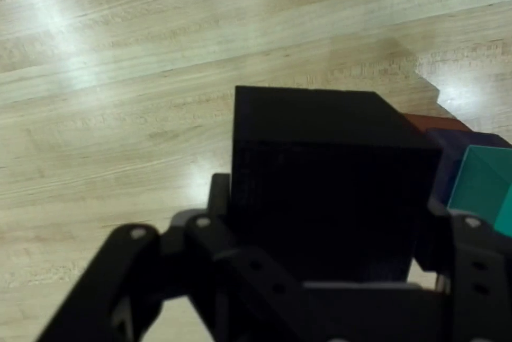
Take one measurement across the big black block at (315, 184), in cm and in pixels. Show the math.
Physical size: about 6.4 cm
Endpoints: (232, 179), (429, 191)
Size in the image = sqrt((429 - 232)^2 + (191 - 179)^2) = 197 px
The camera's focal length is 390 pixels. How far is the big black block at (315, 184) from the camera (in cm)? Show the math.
Depth = focal length * physical size / size in the image = 390 * 6.4 / 197 = 12.7 cm
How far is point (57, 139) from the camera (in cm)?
36.6
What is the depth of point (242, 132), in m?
0.127
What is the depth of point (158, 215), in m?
0.392
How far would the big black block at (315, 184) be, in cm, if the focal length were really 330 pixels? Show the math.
Depth = focal length * physical size / size in the image = 330 * 6.4 / 197 = 10.7 cm
